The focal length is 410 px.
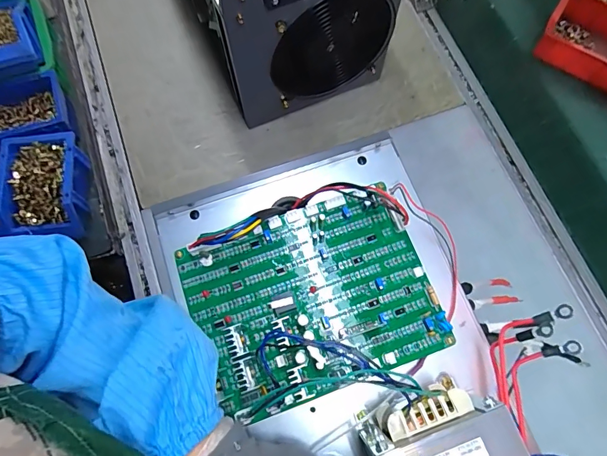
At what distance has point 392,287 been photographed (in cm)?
36.6

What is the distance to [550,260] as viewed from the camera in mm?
639

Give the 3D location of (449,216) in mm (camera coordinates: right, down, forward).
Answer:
(243, -20, 676)

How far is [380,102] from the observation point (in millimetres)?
733

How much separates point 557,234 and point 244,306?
0.56 metres

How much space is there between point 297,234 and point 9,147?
0.49 m

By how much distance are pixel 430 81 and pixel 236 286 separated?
0.57 m

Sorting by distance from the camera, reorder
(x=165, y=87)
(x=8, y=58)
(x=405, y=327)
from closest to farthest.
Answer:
1. (x=405, y=327)
2. (x=8, y=58)
3. (x=165, y=87)

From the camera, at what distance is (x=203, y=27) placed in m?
0.77

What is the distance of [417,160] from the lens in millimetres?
670

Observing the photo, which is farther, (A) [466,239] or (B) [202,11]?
(B) [202,11]

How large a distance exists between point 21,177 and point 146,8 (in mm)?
505

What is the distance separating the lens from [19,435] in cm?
19.3

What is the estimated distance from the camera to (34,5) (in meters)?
0.68

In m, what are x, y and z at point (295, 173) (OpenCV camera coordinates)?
(-0.008, -0.057, 0.422)

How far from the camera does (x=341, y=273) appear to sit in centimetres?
37.0

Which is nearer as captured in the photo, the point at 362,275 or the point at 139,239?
the point at 362,275

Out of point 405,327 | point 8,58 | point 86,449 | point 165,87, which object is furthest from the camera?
point 165,87

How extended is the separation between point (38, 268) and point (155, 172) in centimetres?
43.2

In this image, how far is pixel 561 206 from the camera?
670 millimetres

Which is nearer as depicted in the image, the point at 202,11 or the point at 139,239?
the point at 139,239

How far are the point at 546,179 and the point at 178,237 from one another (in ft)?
2.03

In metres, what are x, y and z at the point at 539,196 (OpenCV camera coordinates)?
(0.398, -0.053, 0.683)
